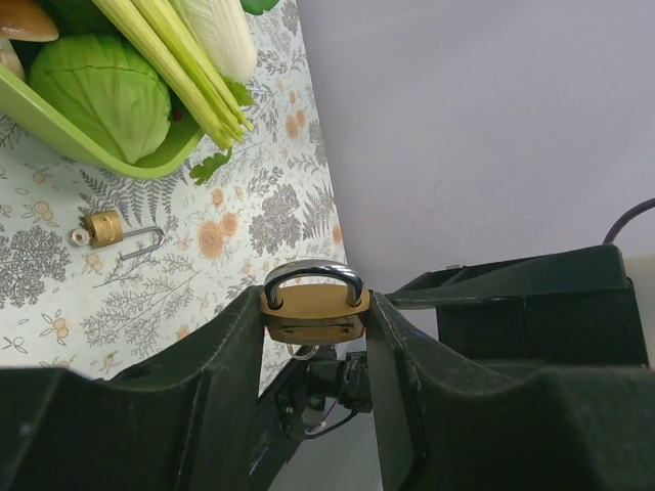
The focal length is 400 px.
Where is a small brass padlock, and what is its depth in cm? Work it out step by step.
Location: (303, 314)
Edge pixels: (261, 302), (368, 302)
Size in pixels = 368 − 261 = 107 px
Physical size ≈ 3.5 cm
Distance = focal length × physical size ÷ size in pixels = 400 × 3.5 ÷ 107 = 13.1 cm
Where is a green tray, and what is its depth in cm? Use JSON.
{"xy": [22, 102], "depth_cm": 24.7}
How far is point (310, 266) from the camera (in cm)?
12.2
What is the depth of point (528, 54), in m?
0.633
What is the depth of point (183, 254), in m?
0.450
